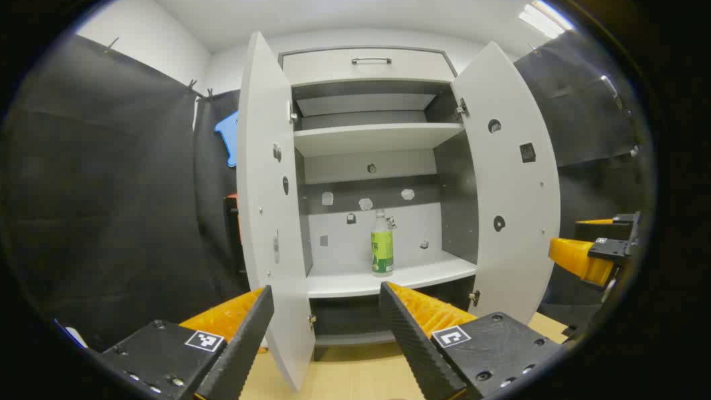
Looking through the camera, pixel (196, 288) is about 73 cm away.
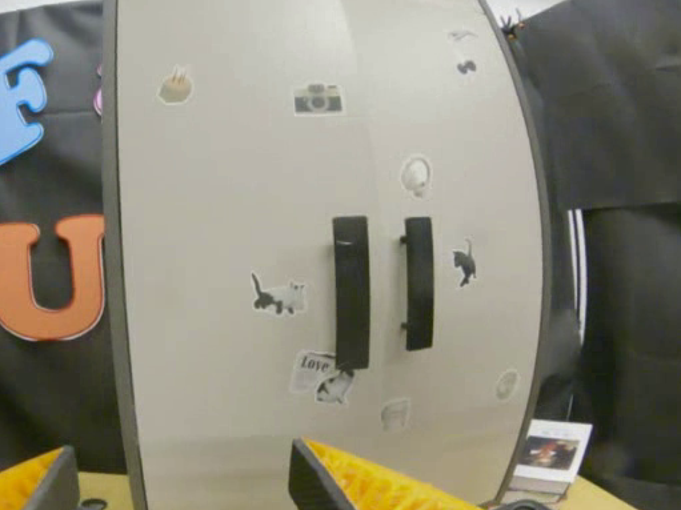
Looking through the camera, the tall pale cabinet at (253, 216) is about 37 cm away.
